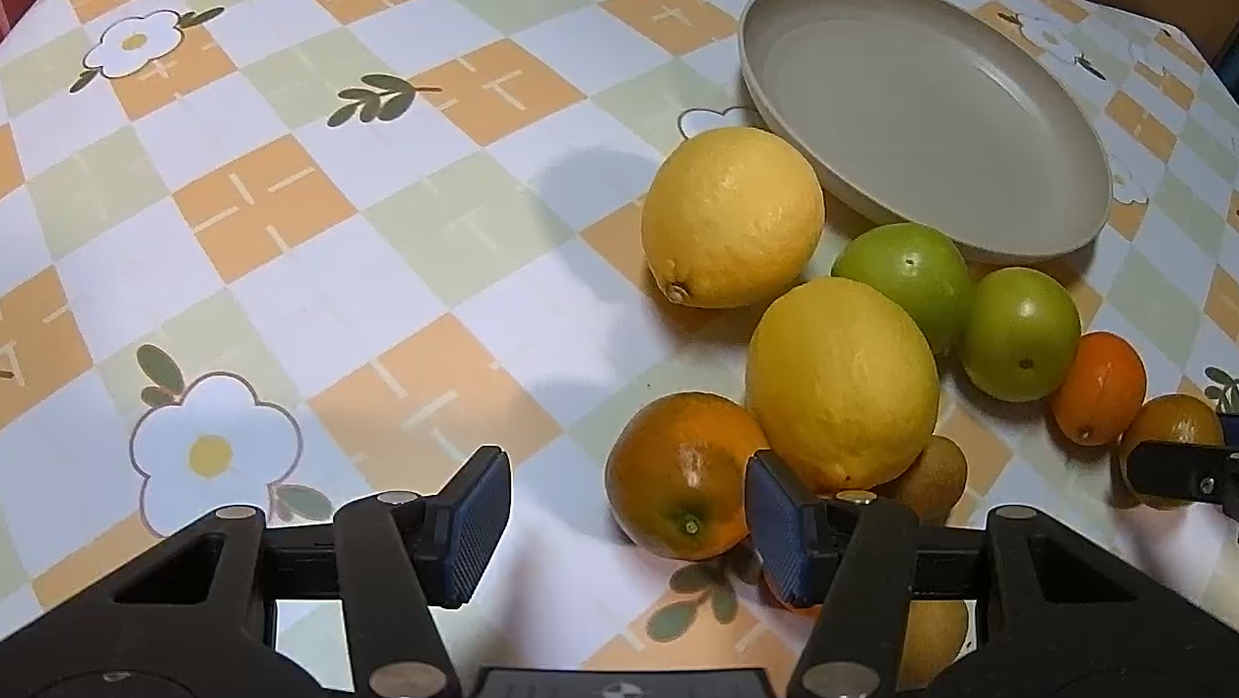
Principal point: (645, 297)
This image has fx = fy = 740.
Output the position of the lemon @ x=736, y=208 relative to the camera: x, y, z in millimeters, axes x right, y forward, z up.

33, 215, 25

